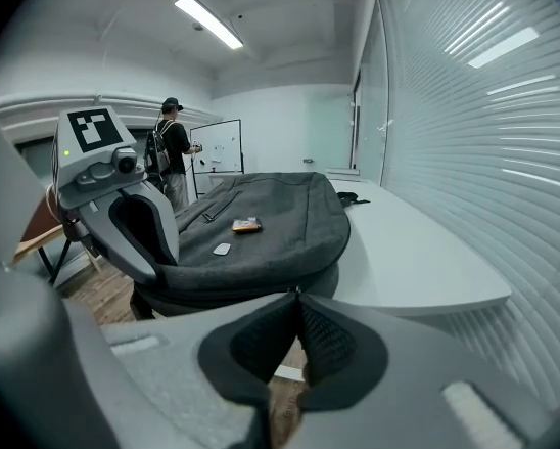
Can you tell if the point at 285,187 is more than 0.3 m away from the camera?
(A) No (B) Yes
B
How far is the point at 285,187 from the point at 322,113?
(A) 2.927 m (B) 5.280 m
A
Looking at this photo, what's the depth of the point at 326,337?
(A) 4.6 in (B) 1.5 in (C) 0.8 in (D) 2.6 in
D
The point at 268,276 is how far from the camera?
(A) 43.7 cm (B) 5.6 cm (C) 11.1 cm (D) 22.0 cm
C
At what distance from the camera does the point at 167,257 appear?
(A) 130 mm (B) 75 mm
A
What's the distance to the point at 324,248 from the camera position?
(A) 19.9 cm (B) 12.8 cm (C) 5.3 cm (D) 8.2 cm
B
